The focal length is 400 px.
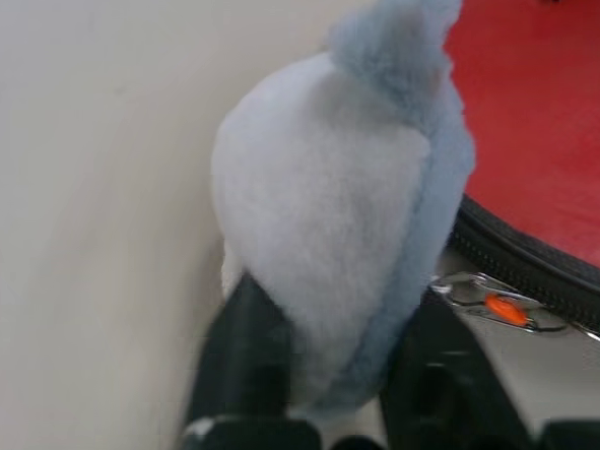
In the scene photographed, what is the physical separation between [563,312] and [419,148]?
77mm

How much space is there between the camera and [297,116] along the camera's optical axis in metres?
0.07

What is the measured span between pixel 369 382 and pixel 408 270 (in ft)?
0.07

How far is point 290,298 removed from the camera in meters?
0.07

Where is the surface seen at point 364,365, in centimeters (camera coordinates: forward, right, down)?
(6.8, 1.1, 2.4)

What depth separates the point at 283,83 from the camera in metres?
0.09

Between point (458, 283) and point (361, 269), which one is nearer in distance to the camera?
point (361, 269)

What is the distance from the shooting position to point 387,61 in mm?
61

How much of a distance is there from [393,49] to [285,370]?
51 mm

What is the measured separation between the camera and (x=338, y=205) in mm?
64

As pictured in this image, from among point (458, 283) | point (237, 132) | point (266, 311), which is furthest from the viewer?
point (458, 283)

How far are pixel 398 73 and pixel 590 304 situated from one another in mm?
84

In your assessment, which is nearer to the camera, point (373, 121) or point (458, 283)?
point (373, 121)

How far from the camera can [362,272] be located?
6.3 cm

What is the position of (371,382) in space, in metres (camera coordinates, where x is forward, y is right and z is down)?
(0.070, 0.012, 0.027)

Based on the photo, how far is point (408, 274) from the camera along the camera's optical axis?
2.54 inches

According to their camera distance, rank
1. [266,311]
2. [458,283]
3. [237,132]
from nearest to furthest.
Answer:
[266,311] < [237,132] < [458,283]

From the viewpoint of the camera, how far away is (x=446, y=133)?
0.07 metres

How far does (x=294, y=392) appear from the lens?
71mm

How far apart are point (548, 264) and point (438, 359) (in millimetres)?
62

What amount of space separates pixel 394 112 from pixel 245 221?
32 millimetres

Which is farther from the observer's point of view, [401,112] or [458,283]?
[458,283]

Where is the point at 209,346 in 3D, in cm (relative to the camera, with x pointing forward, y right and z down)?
(6.3, -1.4, 1.9)
